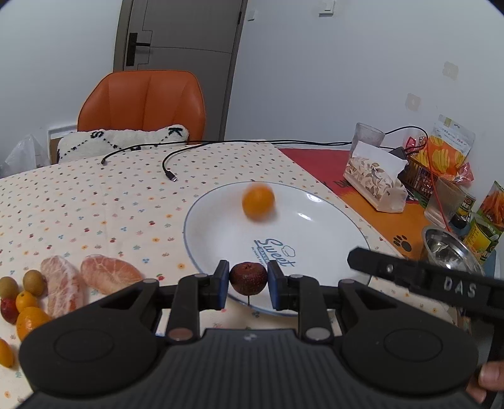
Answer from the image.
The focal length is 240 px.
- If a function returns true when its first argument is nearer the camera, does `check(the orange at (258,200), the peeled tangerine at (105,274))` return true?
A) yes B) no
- B) no
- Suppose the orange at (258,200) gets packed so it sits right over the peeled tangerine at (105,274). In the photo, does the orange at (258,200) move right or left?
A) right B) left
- B) left
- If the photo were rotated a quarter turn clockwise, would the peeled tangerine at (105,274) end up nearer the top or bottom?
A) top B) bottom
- A) top
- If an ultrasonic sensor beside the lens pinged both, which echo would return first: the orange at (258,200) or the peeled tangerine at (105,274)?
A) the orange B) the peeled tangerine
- B) the peeled tangerine
